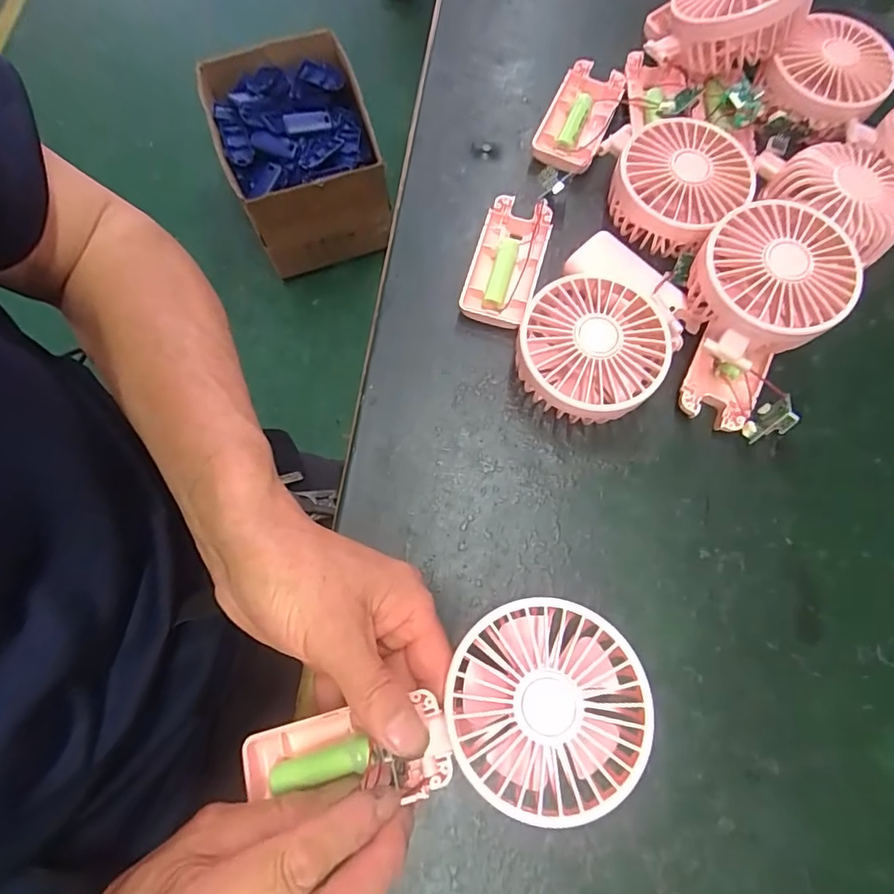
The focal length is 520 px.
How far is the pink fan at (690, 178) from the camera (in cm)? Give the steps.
Opposite edges: (609, 186), (756, 186)
True size ≈ 10.0 cm
Size in pixels = 756 - 609 = 147 px
Distance from the camera = focal length · true size / size in pixels = 520 · 10.0 / 147 = 35.4 cm
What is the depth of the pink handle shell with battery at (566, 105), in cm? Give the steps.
Opposite edges: (592, 61), (543, 164)
True size ≈ 8.5 cm
Size in pixels = √((592 - 543)² + (164 - 61)²) = 114 px
Distance from the camera = focal length · true size / size in pixels = 520 · 8.5 / 114 = 38.8 cm
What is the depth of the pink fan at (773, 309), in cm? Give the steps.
Opposite edges: (843, 229), (678, 405)
True size ≈ 15.0 cm
Size in pixels = √((843 - 678)² + (405 - 229)²) = 241 px
Distance from the camera = focal length · true size / size in pixels = 520 · 15.0 / 241 = 32.4 cm
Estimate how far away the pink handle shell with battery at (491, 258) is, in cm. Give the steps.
Opposite edges: (541, 201), (503, 328)
True size ≈ 8.9 cm
Size in pixels = √((541 - 503)² + (328 - 201)²) = 133 px
Distance from the camera = focal length · true size / size in pixels = 520 · 8.9 / 133 = 34.8 cm
